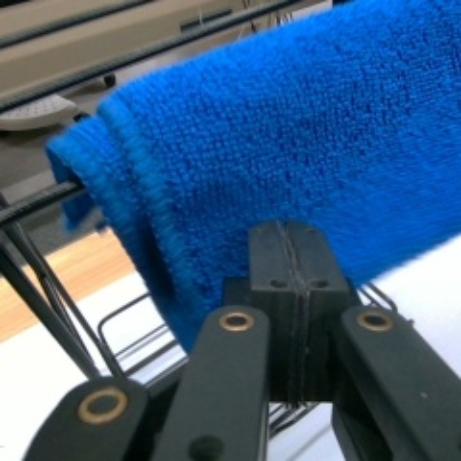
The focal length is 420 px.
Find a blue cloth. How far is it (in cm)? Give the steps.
Position in the image: (375, 123)
Edge pixels: (275, 31), (367, 280)
Apparent size = √((367 − 275)² + (280 − 31)²) = 265 px
Actual size ≈ 7.8 cm
Distance from the camera = focal length × actual size / apparent size = 420 × 7.8 / 265 = 12.4 cm
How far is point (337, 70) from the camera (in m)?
0.124
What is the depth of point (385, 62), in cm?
12.9
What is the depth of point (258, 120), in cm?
11.8
